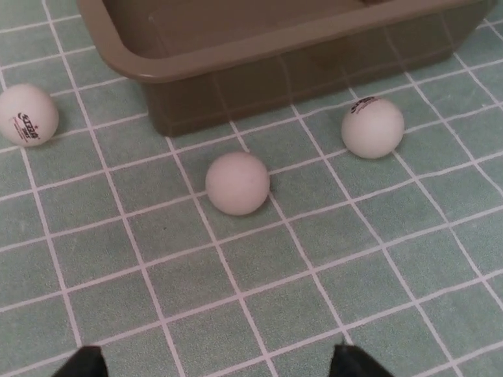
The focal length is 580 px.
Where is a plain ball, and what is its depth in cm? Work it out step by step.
Position in the image: (236, 176)
Edges: (206, 183), (269, 183)
Apparent size = 269 − 206 = 63 px
Actual size ≈ 3.9 cm
Distance = focal length × actual size ÷ apparent size = 580 × 3.9 ÷ 63 = 35.9 cm
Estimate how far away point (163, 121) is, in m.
0.385
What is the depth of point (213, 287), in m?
0.347
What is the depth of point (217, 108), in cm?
39.0
